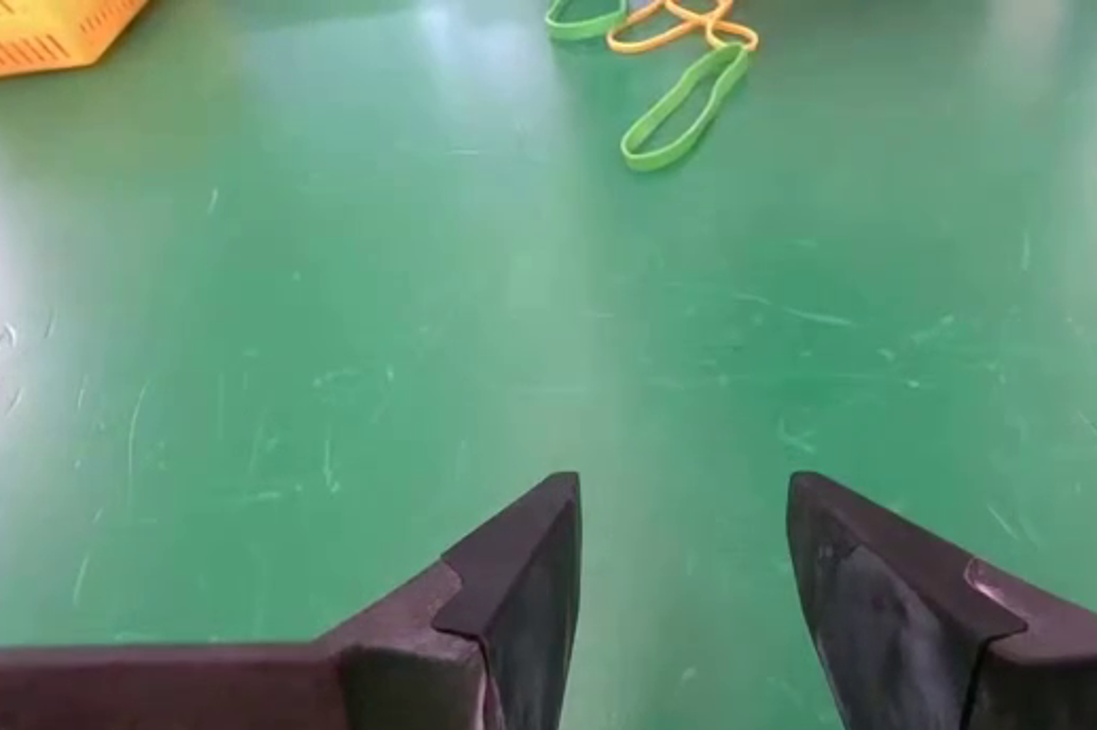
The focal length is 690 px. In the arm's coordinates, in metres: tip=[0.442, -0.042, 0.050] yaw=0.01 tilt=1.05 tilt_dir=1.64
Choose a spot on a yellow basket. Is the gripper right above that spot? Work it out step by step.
Yellow basket: at (5, 39)
Where the gripper would land: (695, 627)
Error right in the image ≈ -0.322 m
Error up in the image ≈ 0.298 m
Image right, in the arm's axes = (cos(yaw), sin(yaw)) = (cos(0.01), sin(0.01)) = (1.000, 0.010)
Image up, in the arm's axes = (-sin(yaw), cos(yaw)) = (-0.010, 1.000)
Move = error right × image right + error up × image up = -0.322 × (1.000, 0.010) + 0.298 × (-0.010, 1.000) = (-0.325, 0.295) m
Target = tip + move = (0.442, -0.042) + (-0.325, 0.295) = (0.117, 0.253) m
Length of the move = √((-0.325)² + 0.295²) = 0.439 m
Lined up (within 0.02 m)? 0.439 ≥ 0.02, so no
